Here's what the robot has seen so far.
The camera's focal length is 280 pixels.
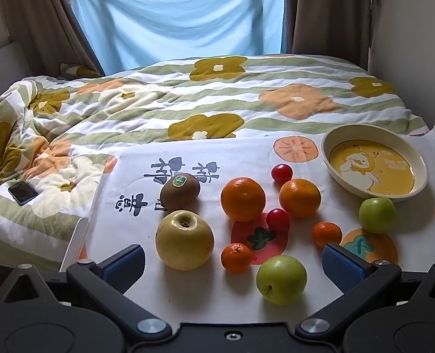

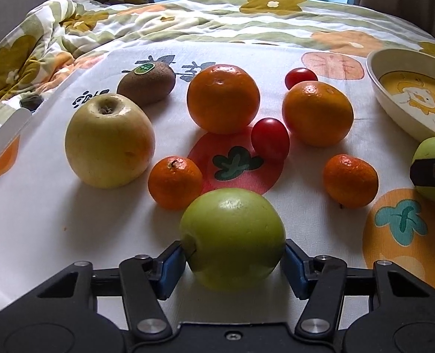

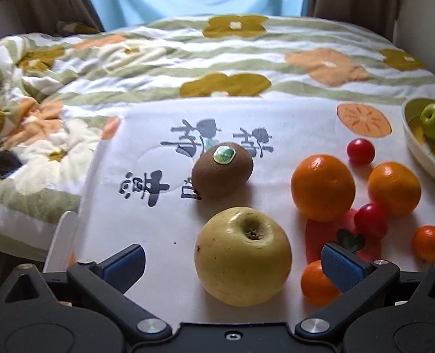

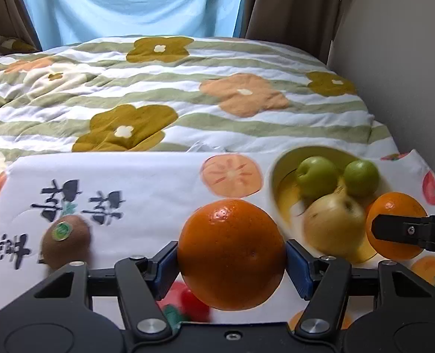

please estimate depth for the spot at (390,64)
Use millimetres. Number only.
934
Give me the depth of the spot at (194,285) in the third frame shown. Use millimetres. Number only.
214
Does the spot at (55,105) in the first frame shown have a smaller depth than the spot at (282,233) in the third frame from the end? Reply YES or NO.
NO
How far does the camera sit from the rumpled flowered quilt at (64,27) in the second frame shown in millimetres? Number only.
942
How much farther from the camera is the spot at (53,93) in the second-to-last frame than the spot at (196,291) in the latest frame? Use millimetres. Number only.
714
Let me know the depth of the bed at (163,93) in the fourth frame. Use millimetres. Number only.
828
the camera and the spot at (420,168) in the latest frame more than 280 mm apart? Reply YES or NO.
YES
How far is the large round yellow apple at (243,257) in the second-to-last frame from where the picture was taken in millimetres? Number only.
170
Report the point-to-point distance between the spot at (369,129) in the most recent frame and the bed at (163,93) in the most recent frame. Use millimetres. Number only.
670
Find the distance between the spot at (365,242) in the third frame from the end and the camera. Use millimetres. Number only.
161
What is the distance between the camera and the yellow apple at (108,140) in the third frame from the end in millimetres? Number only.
179
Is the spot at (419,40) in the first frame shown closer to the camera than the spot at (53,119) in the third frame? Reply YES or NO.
NO
